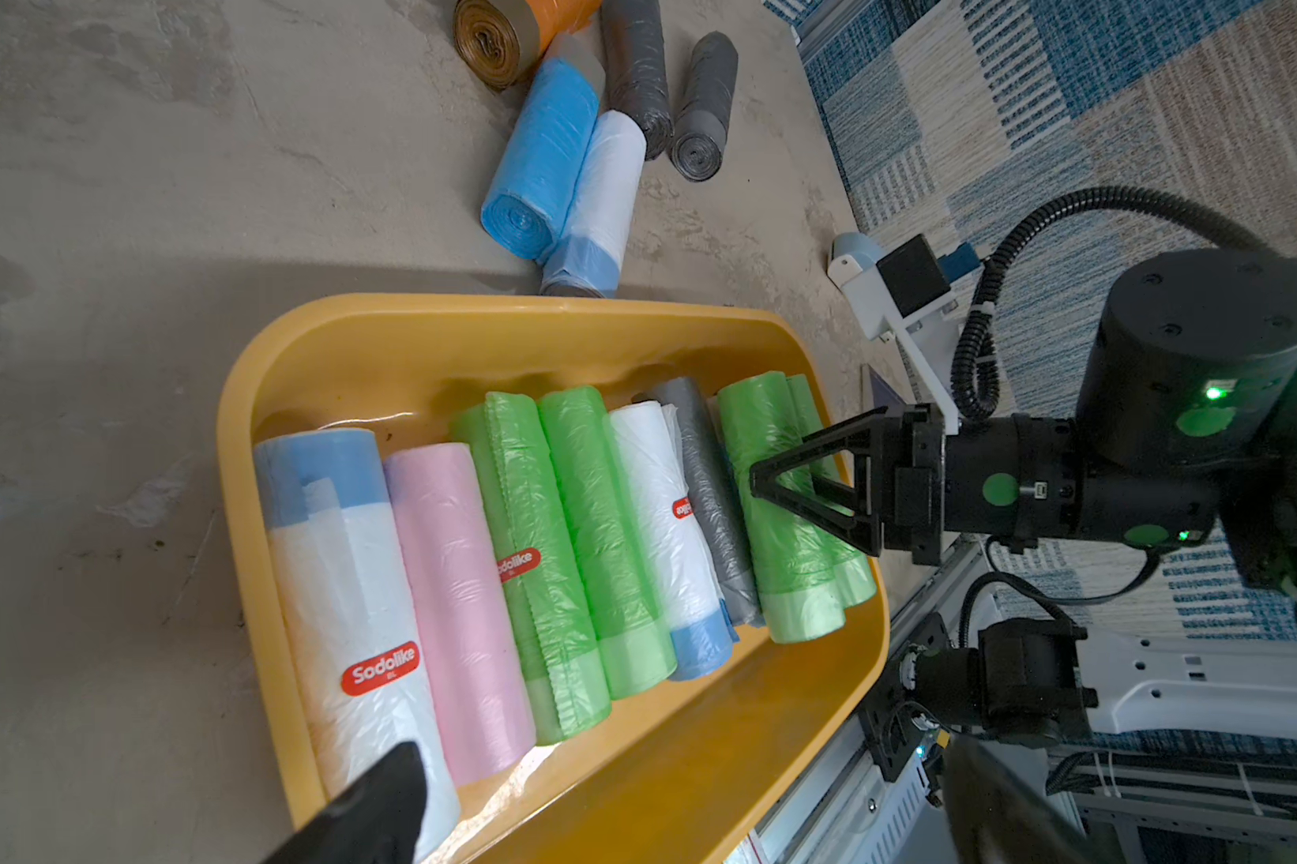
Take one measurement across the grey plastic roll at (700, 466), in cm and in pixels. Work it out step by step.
True span ≈ 14.7 cm
Edges: (666, 382), (761, 616)
Apparent span = √((761 - 666)² + (616 - 382)²) = 253 px
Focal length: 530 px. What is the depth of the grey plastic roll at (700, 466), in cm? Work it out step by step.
Distance from the camera = focal length · true span / apparent span = 530 · 14.7 / 253 = 30.8 cm
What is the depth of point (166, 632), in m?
0.188
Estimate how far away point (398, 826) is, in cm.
8.5
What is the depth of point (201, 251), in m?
0.222
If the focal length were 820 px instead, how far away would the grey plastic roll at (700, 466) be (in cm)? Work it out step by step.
Distance from the camera = focal length · true span / apparent span = 820 · 14.7 / 253 = 47.6 cm
